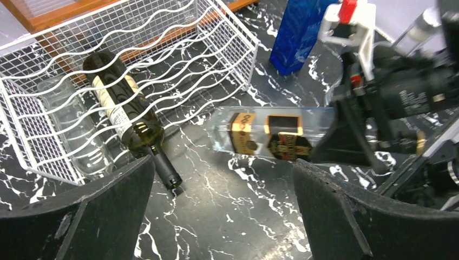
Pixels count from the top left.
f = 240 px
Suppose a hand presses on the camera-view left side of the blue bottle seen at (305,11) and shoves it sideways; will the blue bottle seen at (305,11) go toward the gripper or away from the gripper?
away from the gripper
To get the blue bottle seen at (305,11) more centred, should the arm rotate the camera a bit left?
no
